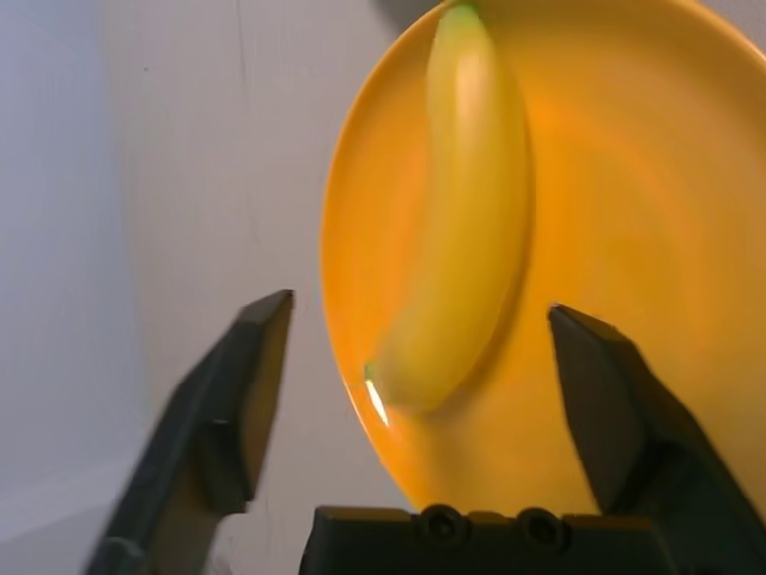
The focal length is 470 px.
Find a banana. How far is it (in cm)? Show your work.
Pixel: (469, 276)
Edge pixels: (426, 411), (498, 57)
Size in the image = √((498 − 426)² + (411 − 57)²) = 361 px
Physical size ≈ 12.8 cm
Depth = focal length × physical size ÷ size in the image = 470 × 12.8 ÷ 361 = 16.7 cm
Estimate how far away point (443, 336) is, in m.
0.16
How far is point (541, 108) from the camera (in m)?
0.14
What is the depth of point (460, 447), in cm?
19.9
